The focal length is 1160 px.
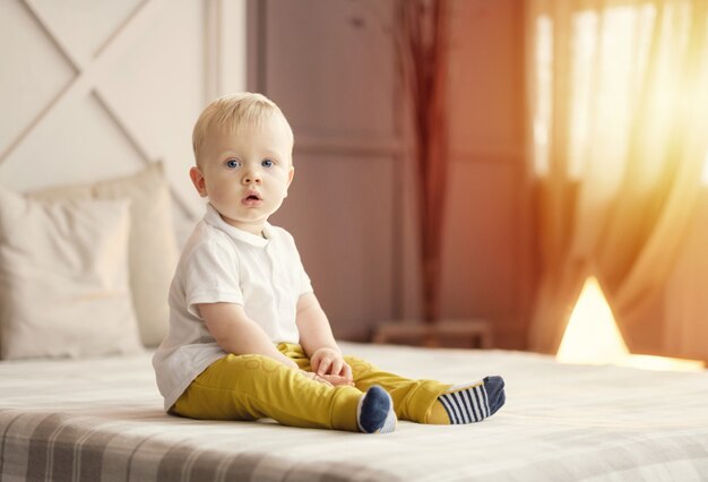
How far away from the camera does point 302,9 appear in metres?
3.89

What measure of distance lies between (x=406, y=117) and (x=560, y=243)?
2.46 feet

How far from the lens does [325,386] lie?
1.56 m

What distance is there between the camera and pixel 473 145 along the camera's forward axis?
4461mm

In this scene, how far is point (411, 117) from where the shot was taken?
4.25 meters

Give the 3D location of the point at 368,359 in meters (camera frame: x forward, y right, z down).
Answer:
(2.68, 0.03, 0.27)

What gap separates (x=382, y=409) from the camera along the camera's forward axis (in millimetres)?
1481

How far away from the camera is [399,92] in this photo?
4.21 m

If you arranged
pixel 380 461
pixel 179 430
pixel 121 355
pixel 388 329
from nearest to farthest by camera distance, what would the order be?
pixel 380 461 < pixel 179 430 < pixel 121 355 < pixel 388 329

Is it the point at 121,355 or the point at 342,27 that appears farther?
the point at 342,27

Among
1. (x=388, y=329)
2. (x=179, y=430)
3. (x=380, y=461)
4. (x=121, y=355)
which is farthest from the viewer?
(x=388, y=329)

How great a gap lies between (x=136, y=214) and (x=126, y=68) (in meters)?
0.50

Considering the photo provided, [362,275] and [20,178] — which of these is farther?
[362,275]

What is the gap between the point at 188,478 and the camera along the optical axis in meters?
1.40

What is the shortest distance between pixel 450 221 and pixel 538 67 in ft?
2.26

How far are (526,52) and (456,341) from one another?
45.5 inches

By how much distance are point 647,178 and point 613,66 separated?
43 cm

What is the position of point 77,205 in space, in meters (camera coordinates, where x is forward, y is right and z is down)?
(2.83, -0.68, -0.09)

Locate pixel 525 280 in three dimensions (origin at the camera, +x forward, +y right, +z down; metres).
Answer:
(4.60, 0.68, 0.16)

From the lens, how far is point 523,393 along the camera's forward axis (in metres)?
2.08

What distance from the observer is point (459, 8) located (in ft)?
14.4

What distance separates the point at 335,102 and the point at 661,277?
128cm

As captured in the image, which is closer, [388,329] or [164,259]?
[164,259]
